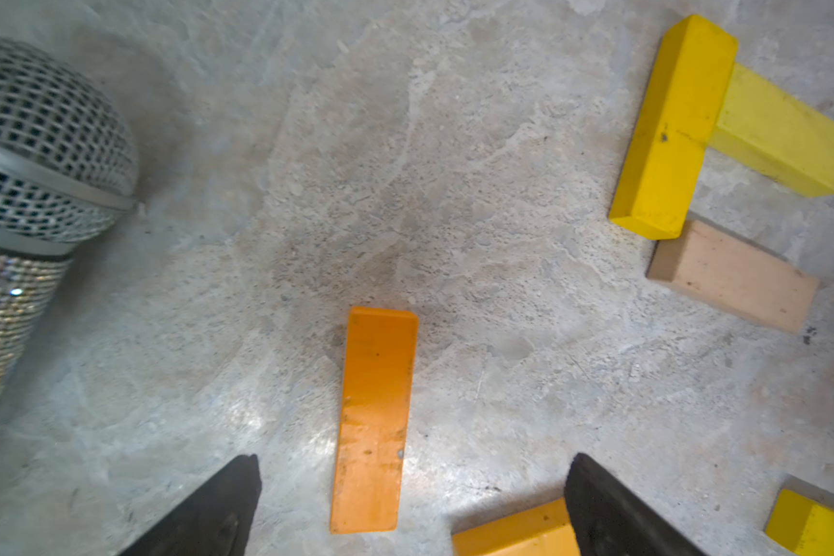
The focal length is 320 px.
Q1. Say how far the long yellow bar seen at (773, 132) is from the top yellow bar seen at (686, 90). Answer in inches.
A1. roughly 2.1 in

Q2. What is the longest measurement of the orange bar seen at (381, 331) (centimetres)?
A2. That's around 8.8 cm.

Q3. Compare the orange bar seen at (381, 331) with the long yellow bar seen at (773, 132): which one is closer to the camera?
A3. The orange bar is closer.

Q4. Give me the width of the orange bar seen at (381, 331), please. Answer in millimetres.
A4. I'd estimate 27 mm.

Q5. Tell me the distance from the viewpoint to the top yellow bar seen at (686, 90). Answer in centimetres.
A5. The camera is 14.5 cm from the top yellow bar seen at (686, 90).

